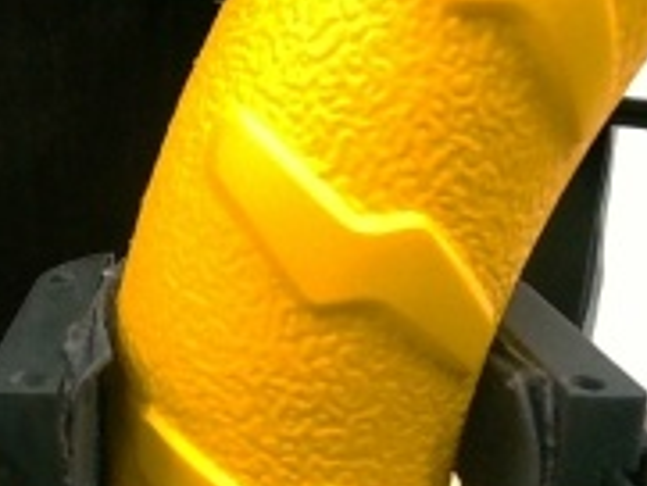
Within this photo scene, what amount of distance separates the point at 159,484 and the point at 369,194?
0.035 metres

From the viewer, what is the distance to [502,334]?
86 mm

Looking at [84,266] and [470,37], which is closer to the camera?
[470,37]

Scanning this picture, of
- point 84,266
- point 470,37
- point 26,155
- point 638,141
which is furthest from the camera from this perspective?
point 638,141

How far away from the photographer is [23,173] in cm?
109.8

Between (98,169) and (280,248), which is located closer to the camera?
(280,248)

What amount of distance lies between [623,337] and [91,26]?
4.435ft

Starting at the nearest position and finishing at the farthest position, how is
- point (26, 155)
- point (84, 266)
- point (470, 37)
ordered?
point (470, 37)
point (84, 266)
point (26, 155)

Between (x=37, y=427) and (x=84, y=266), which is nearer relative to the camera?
(x=37, y=427)

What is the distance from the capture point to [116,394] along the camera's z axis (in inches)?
3.11

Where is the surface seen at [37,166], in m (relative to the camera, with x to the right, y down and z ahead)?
(-0.424, -0.114, 1.109)

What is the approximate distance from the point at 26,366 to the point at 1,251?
113.0 centimetres

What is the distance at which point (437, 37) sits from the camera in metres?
0.064

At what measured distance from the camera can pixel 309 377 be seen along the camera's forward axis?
0.070 metres

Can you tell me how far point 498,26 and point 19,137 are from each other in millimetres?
1123

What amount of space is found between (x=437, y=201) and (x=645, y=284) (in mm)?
1850

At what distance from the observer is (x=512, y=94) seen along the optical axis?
2.62 inches

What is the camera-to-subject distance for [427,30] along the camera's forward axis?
64 millimetres

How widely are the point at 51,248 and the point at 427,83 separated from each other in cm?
117.3

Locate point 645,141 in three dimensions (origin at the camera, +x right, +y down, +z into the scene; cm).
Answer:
(65.6, -20.9, 173.4)

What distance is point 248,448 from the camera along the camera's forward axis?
7.1 cm

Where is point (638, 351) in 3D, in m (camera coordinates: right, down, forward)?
(0.683, 0.244, 1.824)

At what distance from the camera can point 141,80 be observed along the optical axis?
1.175 metres
